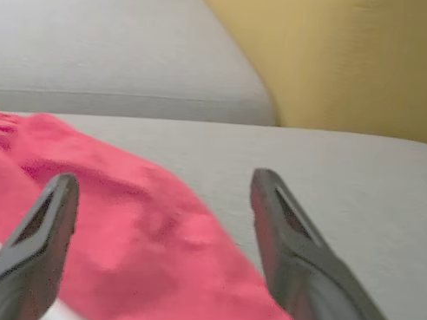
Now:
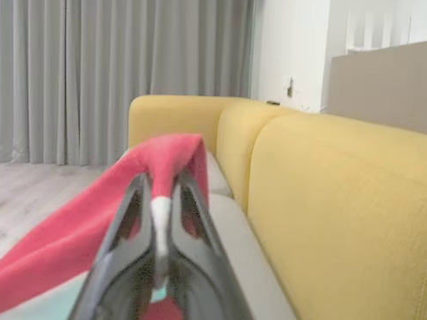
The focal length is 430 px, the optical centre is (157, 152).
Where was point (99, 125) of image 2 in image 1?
out of view
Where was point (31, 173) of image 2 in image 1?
out of view
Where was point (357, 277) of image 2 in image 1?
out of view
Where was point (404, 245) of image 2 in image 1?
out of view
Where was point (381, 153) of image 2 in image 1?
out of view
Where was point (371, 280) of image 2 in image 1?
out of view
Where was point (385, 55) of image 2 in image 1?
out of view
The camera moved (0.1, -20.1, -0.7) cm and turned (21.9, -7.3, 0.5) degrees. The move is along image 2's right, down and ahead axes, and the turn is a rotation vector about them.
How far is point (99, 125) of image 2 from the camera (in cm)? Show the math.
Same point in image 1: out of view, so can't triangulate
Estimated depth: about 374.8 cm
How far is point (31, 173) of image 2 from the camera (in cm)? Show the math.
Same point in image 1: out of view, so can't triangulate
Estimated depth: about 340.2 cm
